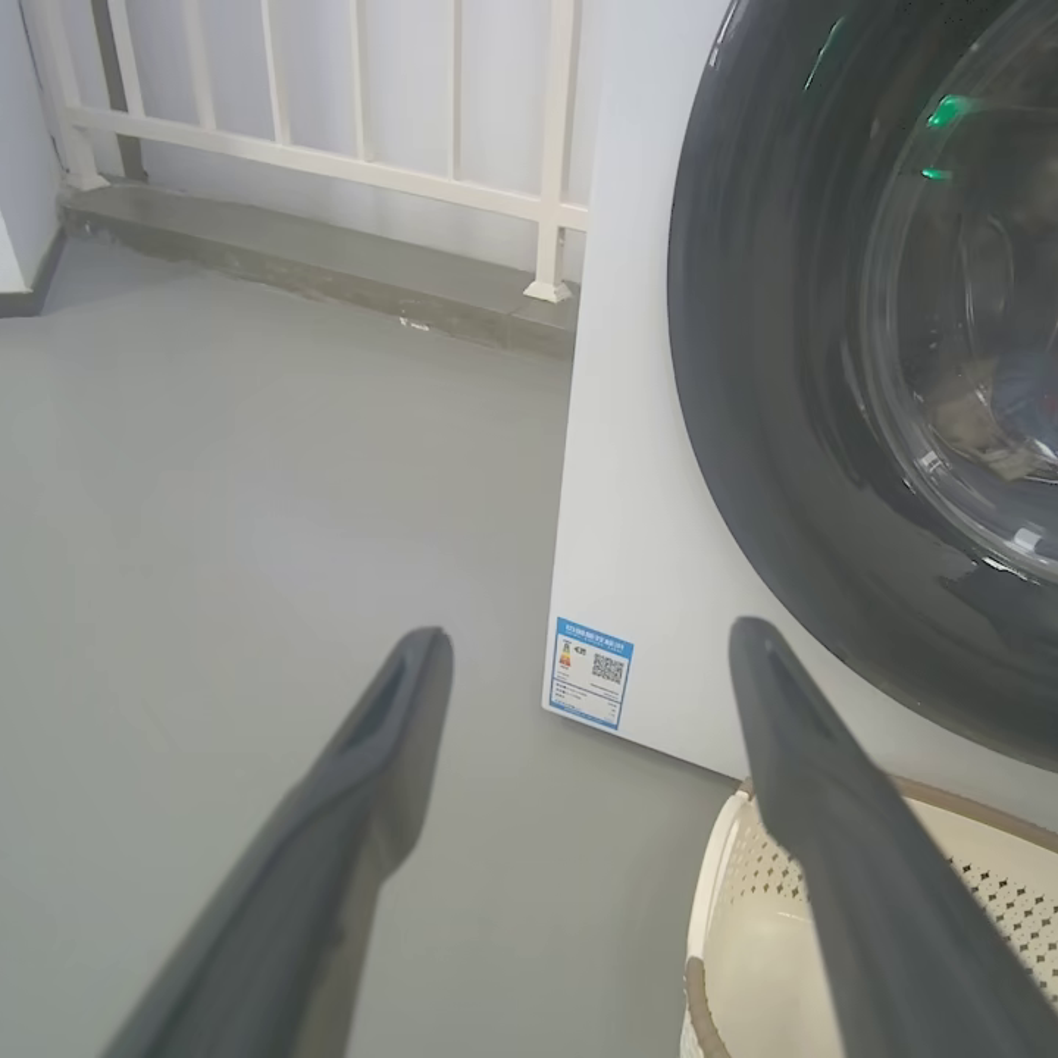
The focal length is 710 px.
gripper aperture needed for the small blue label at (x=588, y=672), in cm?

6.6 centimeters.

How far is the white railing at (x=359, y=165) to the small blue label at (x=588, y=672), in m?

0.980 meters.

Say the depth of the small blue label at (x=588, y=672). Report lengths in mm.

578 millimeters.

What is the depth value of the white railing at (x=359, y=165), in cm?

114.3 centimeters.

